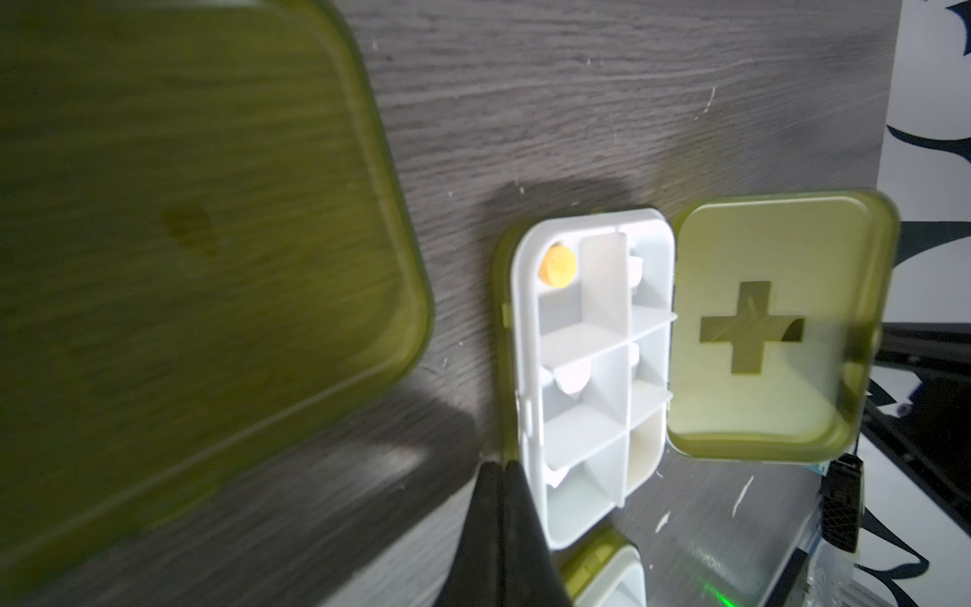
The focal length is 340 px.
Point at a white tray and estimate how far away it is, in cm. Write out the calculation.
Position in the image: (591, 437)
Edge pixels: (591, 214), (598, 520)
Size in the image = √((598 - 591)² + (520 - 214)²) = 306 px
True size ≈ 8.9 cm
Distance = focal length · true size / size in the image = 340 · 8.9 / 306 = 9.9 cm
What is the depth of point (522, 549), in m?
0.065
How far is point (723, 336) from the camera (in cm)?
11.8
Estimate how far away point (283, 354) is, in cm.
6.6
